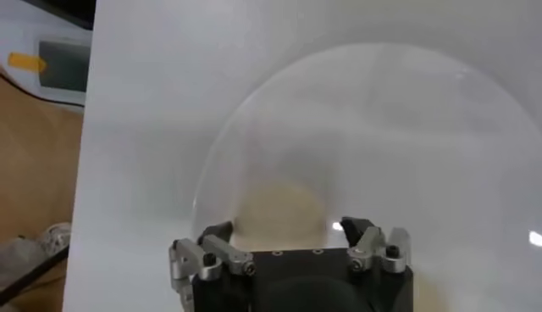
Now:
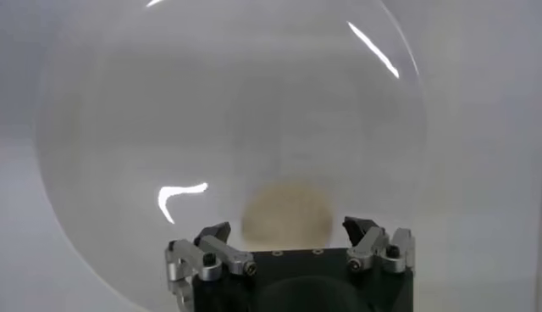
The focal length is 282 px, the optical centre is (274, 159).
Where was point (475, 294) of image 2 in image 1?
out of view
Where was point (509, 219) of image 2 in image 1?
out of view
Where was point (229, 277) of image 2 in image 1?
on the gripper
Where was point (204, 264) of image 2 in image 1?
on the gripper
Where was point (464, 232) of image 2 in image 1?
out of view
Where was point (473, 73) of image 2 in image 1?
out of view
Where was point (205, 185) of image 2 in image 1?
hidden
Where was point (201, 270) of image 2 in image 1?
on the gripper
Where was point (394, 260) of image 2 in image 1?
on the gripper
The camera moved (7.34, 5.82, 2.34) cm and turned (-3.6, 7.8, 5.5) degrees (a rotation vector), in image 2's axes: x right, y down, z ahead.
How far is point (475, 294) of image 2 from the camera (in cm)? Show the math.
In image 1: out of view, so can't triangulate
Depth by eye ≈ 32.1 cm
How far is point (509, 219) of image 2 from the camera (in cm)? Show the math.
In image 1: out of view, so can't triangulate
Depth by eye ≈ 32.2 cm
